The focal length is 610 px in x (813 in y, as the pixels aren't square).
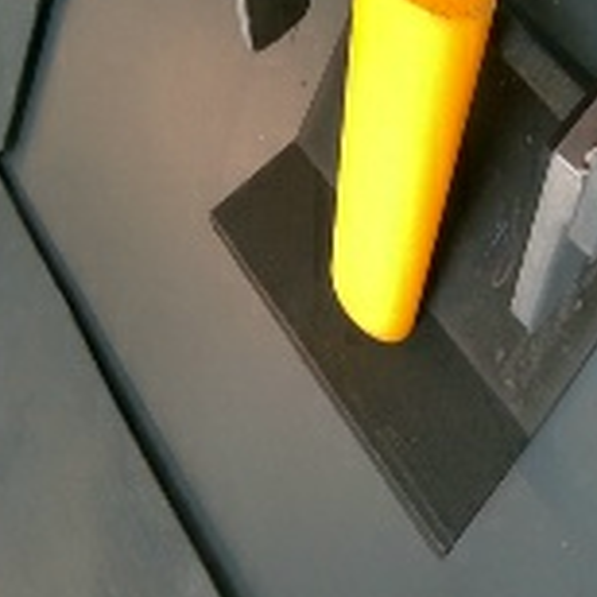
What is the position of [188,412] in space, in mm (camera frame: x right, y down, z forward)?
(-52, 41, 301)

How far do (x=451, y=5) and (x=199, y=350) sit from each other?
0.655ft

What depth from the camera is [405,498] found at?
184 millimetres

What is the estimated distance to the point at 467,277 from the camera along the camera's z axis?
19.5cm

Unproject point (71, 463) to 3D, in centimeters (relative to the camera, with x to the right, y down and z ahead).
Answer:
(-11.0, 6.0, 31.4)

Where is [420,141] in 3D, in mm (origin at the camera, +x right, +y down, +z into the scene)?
(28, -27, 137)

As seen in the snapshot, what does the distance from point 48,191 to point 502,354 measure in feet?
0.895

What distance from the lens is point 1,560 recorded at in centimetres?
30.2

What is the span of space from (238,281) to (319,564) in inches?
3.80

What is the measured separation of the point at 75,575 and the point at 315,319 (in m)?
0.167

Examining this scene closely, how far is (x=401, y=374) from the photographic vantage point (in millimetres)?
198

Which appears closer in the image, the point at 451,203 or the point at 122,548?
the point at 451,203

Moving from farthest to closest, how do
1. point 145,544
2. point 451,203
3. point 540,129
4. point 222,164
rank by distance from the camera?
point 145,544
point 222,164
point 451,203
point 540,129

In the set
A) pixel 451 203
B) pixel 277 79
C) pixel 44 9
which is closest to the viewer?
pixel 451 203

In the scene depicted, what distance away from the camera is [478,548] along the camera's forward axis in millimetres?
211

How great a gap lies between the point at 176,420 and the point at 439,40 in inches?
8.81

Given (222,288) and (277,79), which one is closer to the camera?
(277,79)

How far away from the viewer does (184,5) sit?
0.274 metres

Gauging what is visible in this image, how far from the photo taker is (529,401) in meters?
0.186

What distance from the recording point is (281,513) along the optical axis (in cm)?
26.9

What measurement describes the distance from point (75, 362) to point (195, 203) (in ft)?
0.337

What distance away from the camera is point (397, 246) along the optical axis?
0.164 m

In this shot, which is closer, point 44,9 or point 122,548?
point 122,548
